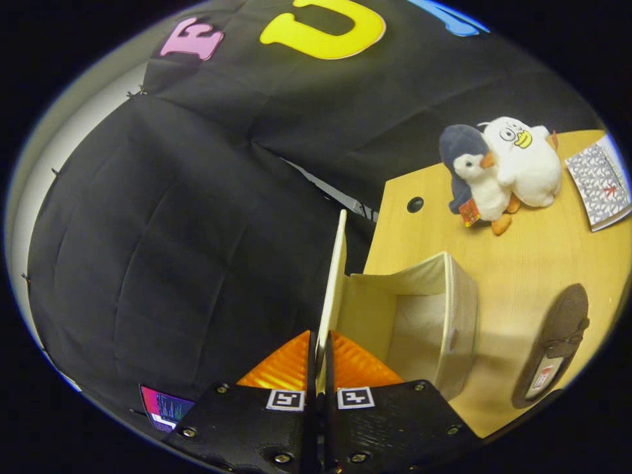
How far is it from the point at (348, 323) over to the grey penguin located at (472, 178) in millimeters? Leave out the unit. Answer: 361
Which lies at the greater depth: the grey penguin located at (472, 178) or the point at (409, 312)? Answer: point at (409, 312)
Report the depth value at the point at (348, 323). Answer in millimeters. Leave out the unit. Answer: 353
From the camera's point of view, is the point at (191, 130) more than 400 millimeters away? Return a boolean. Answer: True
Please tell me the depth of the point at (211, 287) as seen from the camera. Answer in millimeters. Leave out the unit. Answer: 732
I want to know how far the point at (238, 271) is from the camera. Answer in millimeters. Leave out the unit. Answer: 787
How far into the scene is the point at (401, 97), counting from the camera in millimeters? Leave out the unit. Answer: 437
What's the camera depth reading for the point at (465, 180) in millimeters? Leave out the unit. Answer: 299
